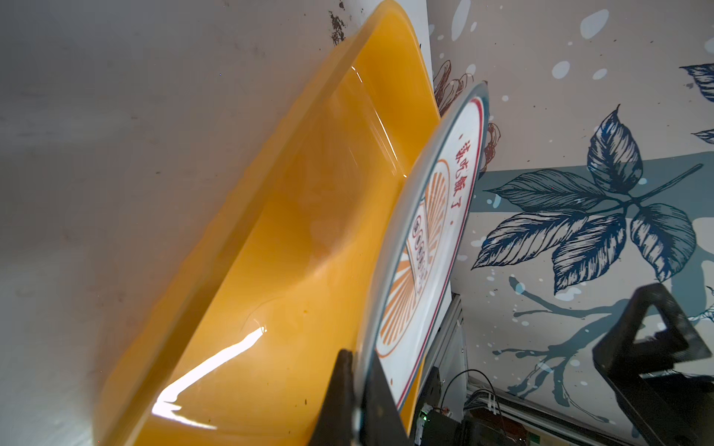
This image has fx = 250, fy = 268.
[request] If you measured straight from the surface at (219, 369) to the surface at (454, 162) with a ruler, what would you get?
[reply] 20 centimetres
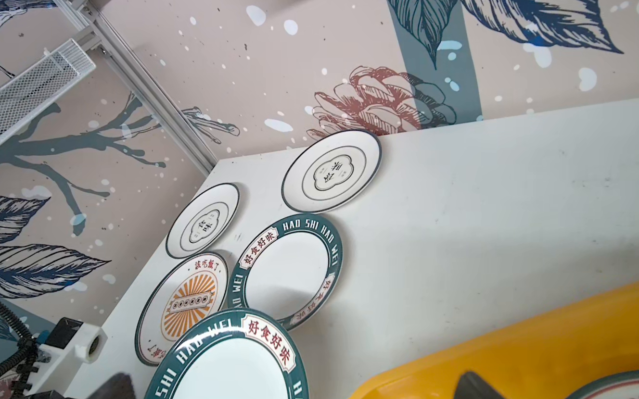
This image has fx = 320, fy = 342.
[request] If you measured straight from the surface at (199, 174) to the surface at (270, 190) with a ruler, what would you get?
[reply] 32 centimetres
